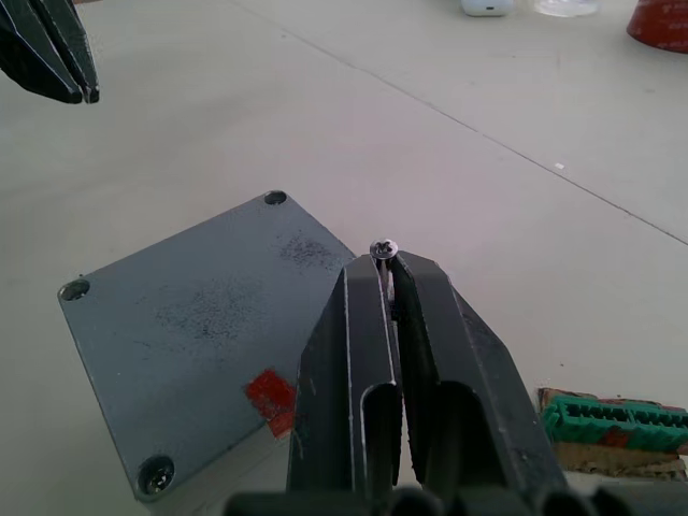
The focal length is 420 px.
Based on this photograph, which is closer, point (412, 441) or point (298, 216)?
point (412, 441)

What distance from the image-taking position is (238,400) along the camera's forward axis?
10.2 centimetres

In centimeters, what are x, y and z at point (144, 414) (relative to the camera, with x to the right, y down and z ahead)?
(-4.8, 3.8, 10.0)

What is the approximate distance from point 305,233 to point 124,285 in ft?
0.19

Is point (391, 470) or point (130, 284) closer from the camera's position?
point (391, 470)

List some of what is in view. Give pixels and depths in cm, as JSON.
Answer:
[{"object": "small metal screw", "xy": [384, 251], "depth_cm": 10.1}]

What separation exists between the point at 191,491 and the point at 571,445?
0.12 meters

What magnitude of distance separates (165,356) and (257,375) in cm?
2.6

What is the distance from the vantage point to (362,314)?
0.07 meters

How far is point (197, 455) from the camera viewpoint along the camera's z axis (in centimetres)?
9.3

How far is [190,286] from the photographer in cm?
12.8

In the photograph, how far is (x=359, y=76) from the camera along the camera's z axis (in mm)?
356

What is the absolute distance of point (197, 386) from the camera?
105 millimetres

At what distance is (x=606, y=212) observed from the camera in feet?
0.76

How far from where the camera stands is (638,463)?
0.14 meters

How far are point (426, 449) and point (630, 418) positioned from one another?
112mm

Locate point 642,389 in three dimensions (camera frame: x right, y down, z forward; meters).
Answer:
(0.111, 0.050, 0.156)

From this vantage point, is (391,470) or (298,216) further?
(298,216)
